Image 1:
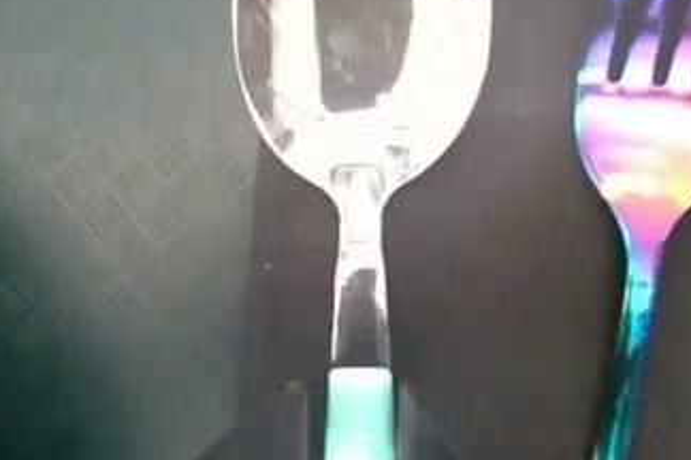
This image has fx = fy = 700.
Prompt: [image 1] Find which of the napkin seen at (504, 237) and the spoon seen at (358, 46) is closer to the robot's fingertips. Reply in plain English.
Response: The fingertips lie closer to one of the napkin seen at (504, 237) and the spoon seen at (358, 46): the napkin.

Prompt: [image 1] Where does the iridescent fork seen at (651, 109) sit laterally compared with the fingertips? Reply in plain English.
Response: The TCP must translate sideways to align with the iridescent fork seen at (651, 109), by 0.04 m right.

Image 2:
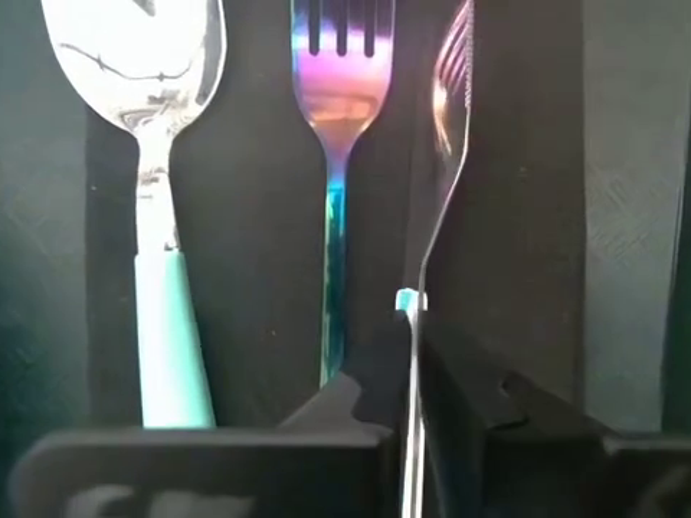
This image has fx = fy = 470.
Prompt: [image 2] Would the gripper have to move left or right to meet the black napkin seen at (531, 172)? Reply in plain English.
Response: Horizontally, the black napkin seen at (531, 172) is offset from the gripper to the right.

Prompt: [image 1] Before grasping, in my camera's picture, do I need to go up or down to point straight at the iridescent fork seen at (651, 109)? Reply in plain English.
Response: To point right at the iridescent fork seen at (651, 109), the image-frame shift for the gripper is up.

